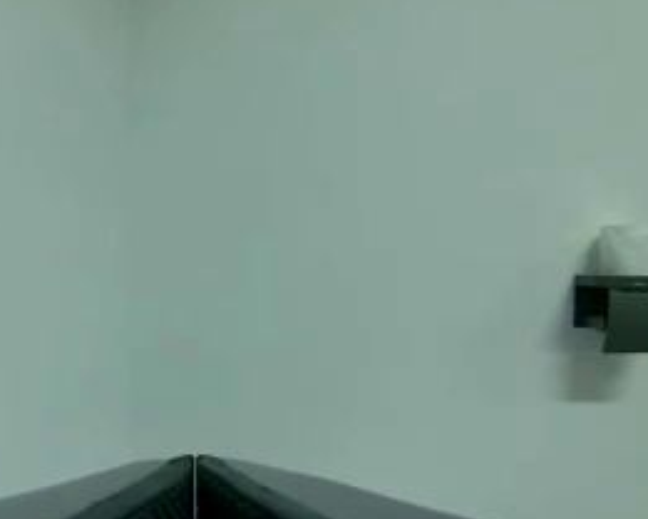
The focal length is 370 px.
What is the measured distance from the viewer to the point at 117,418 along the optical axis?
2.726 ft

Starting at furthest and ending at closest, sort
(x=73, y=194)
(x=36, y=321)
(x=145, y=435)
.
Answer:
(x=145, y=435)
(x=73, y=194)
(x=36, y=321)

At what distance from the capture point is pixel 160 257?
88.3cm

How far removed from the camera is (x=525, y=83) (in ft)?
2.455

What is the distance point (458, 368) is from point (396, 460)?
231 mm

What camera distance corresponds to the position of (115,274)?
85.8cm

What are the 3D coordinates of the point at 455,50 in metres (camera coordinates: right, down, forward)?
(0.298, -0.437, 0.775)

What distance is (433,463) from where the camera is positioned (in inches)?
29.38

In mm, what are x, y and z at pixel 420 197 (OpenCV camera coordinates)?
(197, -124, 782)

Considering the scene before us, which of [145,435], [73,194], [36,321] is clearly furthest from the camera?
[145,435]

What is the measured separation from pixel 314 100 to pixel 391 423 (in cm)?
71.2

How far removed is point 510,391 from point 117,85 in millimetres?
1198

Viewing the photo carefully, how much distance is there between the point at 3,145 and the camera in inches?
21.03

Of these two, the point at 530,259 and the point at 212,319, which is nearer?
the point at 530,259

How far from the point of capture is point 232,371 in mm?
835

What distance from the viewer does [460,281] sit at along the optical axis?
762 mm

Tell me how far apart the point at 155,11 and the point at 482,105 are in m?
0.908

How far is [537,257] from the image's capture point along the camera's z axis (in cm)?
73.7

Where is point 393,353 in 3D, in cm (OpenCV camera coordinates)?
(14.6, 19.0, 77.7)

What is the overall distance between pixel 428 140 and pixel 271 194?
1.144 ft

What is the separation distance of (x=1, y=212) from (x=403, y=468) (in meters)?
0.971

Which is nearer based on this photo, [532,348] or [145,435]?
[532,348]

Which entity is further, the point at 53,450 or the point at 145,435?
the point at 145,435
